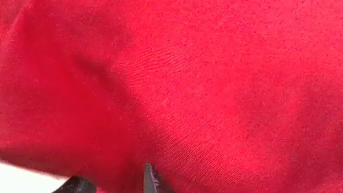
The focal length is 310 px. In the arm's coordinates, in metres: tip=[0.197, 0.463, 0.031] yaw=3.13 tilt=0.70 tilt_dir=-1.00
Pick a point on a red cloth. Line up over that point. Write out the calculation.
Red cloth: at (226, 64)
Where the gripper would land: (118, 171)
Gap right in the image ≈ 0.044 m
Gap up in the image ≈ 0.053 m
Image right, in the arm's axes = (cos(yaw), sin(yaw)) = (cos(3.13), sin(3.13)) = (-1.000, 0.012)
Image up, in the arm's axes = (-sin(yaw), cos(yaw)) = (-0.012, -1.000)
Move = gap right × image right + gap up × image up = 0.044 × (-1.000, 0.012) + 0.053 × (-0.012, -1.000) = (-0.045, -0.052) m
New position = tip + move = (0.197, 0.463) + (-0.045, -0.052) = (0.152, 0.411) m
Length of the move = √((-0.045)² + (-0.052)²) = 0.069 m
Lined up to begin with (within 0.02 m)? 0.069 ≥ 0.02, so no
